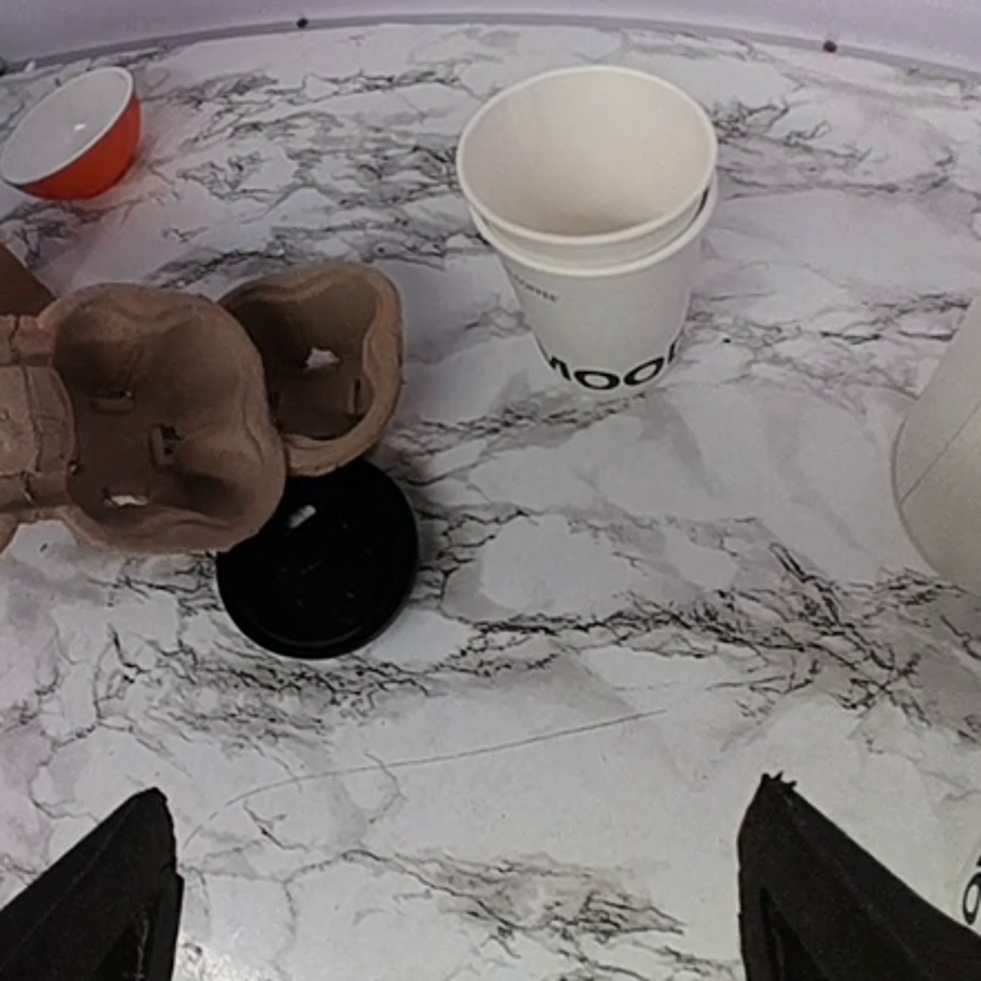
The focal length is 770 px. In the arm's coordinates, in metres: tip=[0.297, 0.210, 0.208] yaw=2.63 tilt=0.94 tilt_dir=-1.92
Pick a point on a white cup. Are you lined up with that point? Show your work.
White cup: at (586, 167)
Where the gripper would land, going straight down: (568, 817)
Gap right in the picture ≈ 0.030 m
Gap up in the picture ≈ 0.219 m
Picture right, in the arm's axes = (cos(yaw), sin(yaw)) = (cos(2.63), sin(2.63)) = (-0.872, 0.490)
Picture up, in the arm's axes = (-sin(yaw), cos(yaw)) = (-0.490, -0.872)
Move = gap right · picture right + gap up · picture up = 0.030 · (-0.872, 0.490) + 0.219 · (-0.490, -0.872) = (-0.133, -0.176) m
New position = tip + move = (0.297, 0.210) + (-0.133, -0.176) = (0.164, 0.034) m
Distance to move = √((-0.133)² + (-0.176)²) = 0.221 m
Lined up (within 0.02 m)? 0.221 ≥ 0.02, so no
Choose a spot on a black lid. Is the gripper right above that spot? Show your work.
Black lid: at (323, 579)
Where the gripper would land, going straight down: (568, 817)
Gap right in the picture ≈ -0.100 m
Gap up in the picture ≈ 0.102 m
Picture right, in the arm's axes = (cos(yaw), sin(yaw)) = (cos(2.63), sin(2.63)) = (-0.872, 0.490)
Picture up, in the arm's axes = (-sin(yaw), cos(yaw)) = (-0.490, -0.872)
Move = gap right · picture right + gap up · picture up = -0.100 · (-0.872, 0.490) + 0.102 · (-0.490, -0.872) = (0.037, -0.138) m
New position = tip + move = (0.297, 0.210) + (0.037, -0.138) = (0.334, 0.072) m
Distance to move = √(0.037² + (-0.138)²) = 0.143 m
Lined up (within 0.02 m)? 0.143 ≥ 0.02, so no
